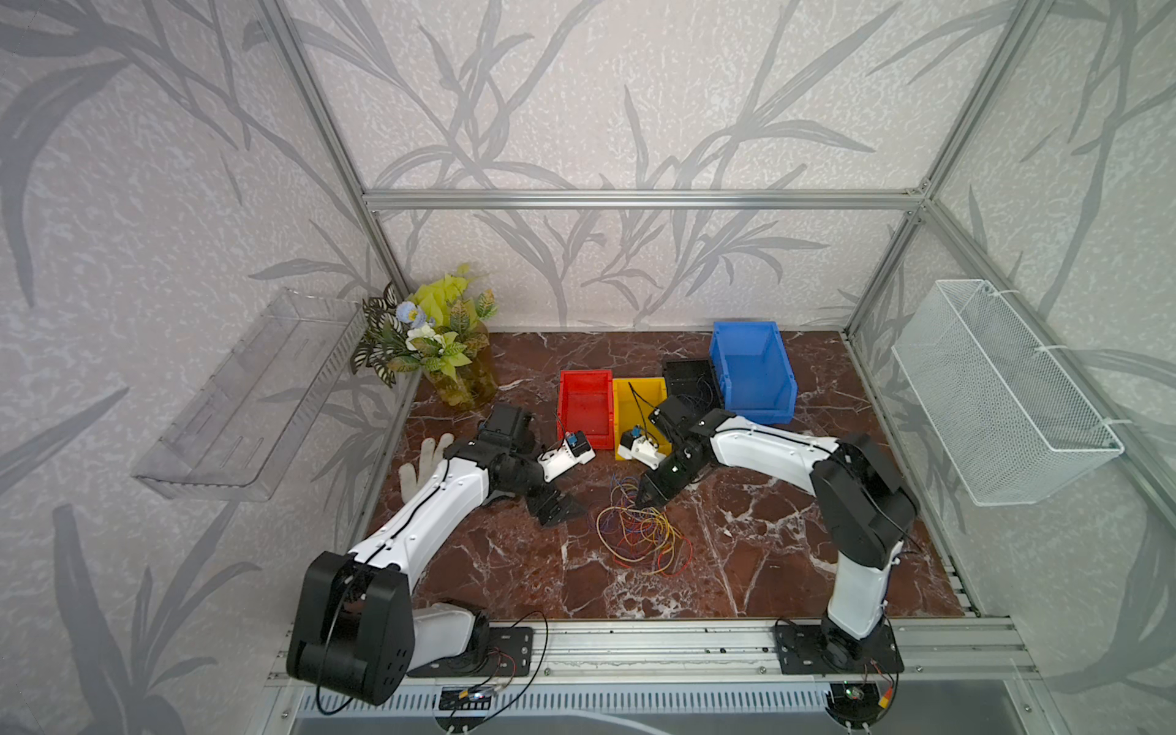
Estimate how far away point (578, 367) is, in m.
1.164
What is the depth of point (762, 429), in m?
0.626
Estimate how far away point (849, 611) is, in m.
0.619
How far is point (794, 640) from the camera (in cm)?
75.3
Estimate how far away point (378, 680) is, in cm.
40.7
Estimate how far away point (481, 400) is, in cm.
107.7
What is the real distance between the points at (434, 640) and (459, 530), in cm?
35.0
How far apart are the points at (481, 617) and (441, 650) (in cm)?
8.8
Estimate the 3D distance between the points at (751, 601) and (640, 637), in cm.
20.9
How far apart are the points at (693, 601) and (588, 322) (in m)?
0.740
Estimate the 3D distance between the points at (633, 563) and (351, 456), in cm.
63.1
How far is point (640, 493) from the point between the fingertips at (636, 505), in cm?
3.6
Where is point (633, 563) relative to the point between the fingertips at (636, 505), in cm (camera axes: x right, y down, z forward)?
-0.7, 9.9, -3.0
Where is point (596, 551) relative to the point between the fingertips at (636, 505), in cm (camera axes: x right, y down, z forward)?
-7.6, 8.4, -1.0
